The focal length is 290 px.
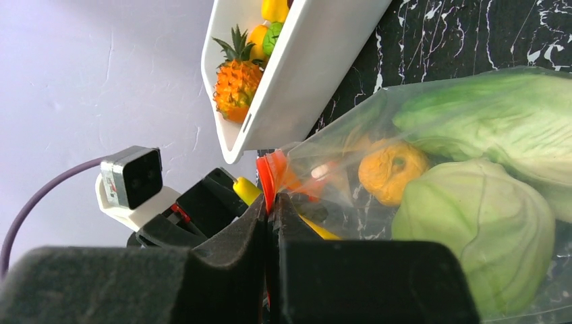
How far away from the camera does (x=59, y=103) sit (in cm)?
55.6

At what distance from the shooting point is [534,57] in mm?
251

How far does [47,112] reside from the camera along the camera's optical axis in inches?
21.59

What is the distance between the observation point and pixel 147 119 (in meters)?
0.636

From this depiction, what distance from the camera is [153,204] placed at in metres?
0.255

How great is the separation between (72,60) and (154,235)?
0.540 meters

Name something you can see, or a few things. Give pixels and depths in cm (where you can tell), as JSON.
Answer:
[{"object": "leafy lettuce", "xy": [500, 115]}, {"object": "pineapple", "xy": [235, 81], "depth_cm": 48.6}, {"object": "round pale-green cabbage", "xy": [472, 223]}]

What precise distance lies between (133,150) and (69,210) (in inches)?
18.14

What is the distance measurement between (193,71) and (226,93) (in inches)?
9.29

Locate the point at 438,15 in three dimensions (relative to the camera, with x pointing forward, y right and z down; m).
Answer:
(0.325, 0.171, -0.168)

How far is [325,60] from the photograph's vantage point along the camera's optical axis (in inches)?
15.68

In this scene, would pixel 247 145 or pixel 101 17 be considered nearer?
pixel 247 145

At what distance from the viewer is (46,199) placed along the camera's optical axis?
22.17 inches

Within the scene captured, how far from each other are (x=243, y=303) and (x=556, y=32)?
32.0 centimetres

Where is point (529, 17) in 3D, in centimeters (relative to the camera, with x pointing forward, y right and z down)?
(25.5, 21.3, -12.9)

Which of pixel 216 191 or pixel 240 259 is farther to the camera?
pixel 216 191

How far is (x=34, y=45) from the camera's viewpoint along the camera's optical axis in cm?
52.9

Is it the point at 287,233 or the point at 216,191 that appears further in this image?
the point at 216,191
